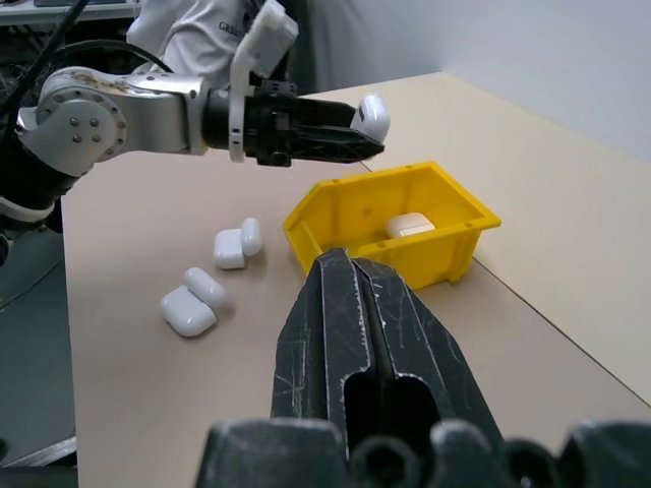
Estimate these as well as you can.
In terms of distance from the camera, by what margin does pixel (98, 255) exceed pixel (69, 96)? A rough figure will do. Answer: Roughly 16 cm
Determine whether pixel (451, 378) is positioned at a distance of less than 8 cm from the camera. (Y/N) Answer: Y
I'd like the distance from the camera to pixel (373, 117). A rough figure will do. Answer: Roughly 31 cm
